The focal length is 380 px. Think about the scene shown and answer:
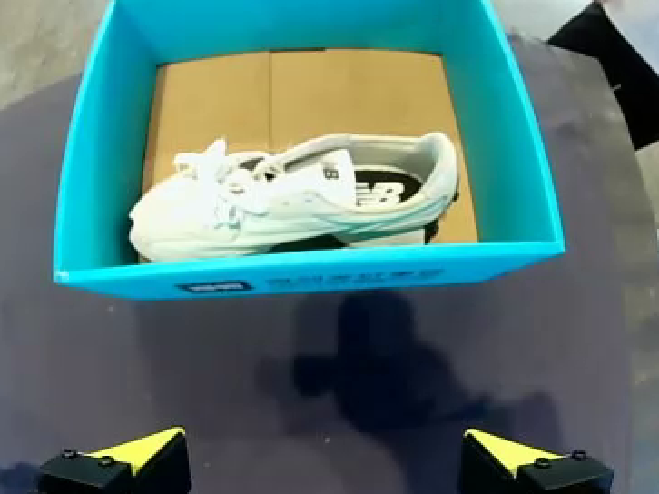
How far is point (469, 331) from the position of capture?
1.187 feet

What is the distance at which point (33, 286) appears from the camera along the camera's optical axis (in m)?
0.355

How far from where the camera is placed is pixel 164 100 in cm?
40.3

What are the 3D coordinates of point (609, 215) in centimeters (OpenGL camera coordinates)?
(36.2, 5.4, -40.1)

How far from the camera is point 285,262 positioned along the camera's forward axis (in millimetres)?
229

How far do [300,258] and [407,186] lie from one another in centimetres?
15.2

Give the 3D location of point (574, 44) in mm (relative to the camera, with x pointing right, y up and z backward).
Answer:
(395, 348, -468)

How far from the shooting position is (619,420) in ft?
1.123

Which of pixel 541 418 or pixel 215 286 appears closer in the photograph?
pixel 215 286

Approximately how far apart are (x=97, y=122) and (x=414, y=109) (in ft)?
1.075

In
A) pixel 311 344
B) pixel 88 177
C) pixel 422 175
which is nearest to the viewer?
pixel 88 177

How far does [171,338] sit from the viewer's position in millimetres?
350

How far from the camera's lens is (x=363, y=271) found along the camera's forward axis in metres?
0.265

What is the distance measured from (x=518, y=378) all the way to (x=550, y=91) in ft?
1.258

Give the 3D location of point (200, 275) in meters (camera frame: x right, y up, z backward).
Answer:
(-0.084, -0.017, -0.241)

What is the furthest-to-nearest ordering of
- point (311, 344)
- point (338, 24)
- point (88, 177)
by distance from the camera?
point (338, 24) → point (311, 344) → point (88, 177)

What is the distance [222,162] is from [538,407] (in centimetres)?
39.5

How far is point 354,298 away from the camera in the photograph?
365 mm

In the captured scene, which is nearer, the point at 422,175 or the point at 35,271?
the point at 422,175

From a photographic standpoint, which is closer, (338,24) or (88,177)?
(88,177)

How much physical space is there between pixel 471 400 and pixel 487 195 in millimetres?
207

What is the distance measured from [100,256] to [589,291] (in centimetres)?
51.2

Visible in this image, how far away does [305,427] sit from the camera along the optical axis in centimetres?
33.6
